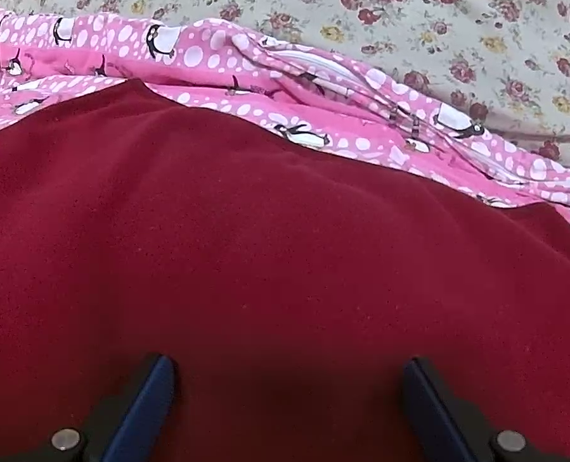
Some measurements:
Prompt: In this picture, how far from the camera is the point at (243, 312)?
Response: 12.5 cm.

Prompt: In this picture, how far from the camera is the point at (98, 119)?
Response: 20.9 cm.

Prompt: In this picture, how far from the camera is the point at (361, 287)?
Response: 13.9 cm.

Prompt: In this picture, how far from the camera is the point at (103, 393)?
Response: 9.7 cm.

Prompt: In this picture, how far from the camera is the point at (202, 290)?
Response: 13.0 cm.

